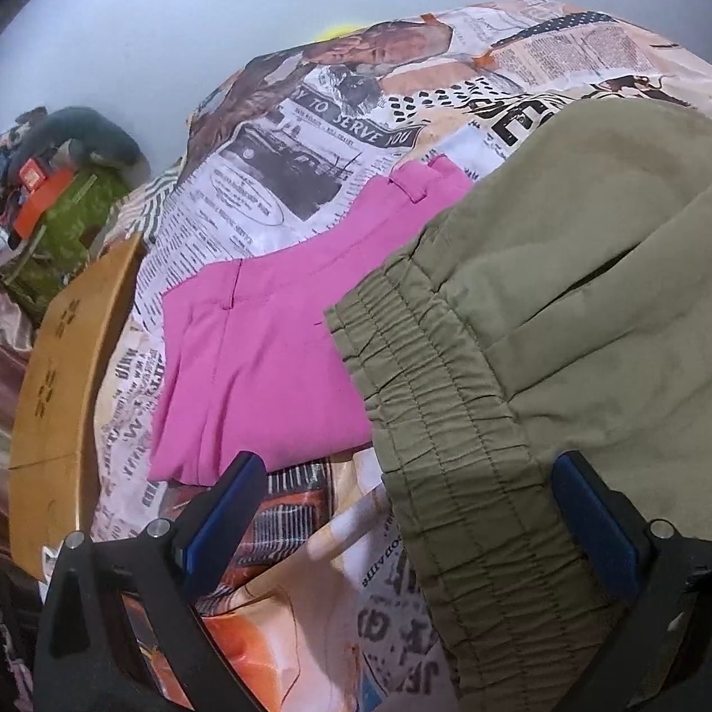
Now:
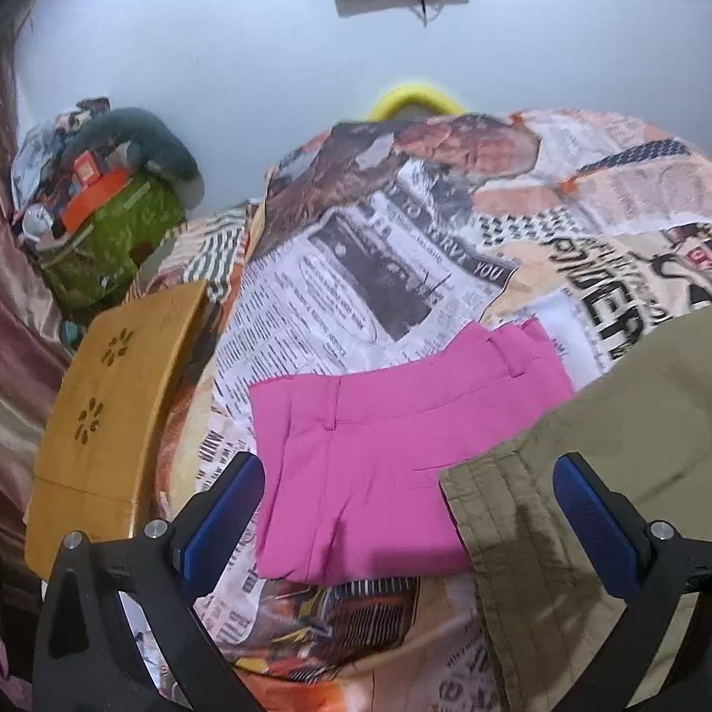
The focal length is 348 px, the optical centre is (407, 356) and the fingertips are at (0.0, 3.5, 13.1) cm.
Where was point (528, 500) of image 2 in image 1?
[429, 309]
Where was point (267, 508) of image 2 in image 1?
[163, 406]
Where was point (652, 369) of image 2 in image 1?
[567, 143]
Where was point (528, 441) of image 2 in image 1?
[423, 241]
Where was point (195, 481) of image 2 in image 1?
[112, 401]
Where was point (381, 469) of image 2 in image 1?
[274, 332]
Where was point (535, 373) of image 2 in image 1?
[438, 193]
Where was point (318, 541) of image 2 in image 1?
[208, 427]
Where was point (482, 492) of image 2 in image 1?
[373, 314]
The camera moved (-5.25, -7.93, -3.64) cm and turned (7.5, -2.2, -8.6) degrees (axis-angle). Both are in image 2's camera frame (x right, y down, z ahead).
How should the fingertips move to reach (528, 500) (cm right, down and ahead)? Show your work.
Same point in image 1: (429, 309)
Lens distortion: too large to triangulate
Depth ≈ 17.0 cm
Right of the camera ≈ 6.6 cm
Down from the camera ≈ 7.8 cm
Offset = (right, down, depth) - fingertips = (6.6, 7.8, 17.0) - (0.0, 3.5, 13.1) = (6.6, 4.3, 3.9) cm
Would the fingertips close on that exact spot? no
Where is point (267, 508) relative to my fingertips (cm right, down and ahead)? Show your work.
Same point in image 1: (163, 406)
Lens distortion: too large to triangulate
Depth ≈ 22.2 cm
Right of the camera ≈ -10.2 cm
Down from the camera ≈ 11.1 cm
Offset = (right, down, depth) - fingertips = (-10.2, 11.1, 22.2) - (0.0, 3.5, 13.1) = (-10.2, 7.6, 9.1) cm
Would the fingertips close on that exact spot? no
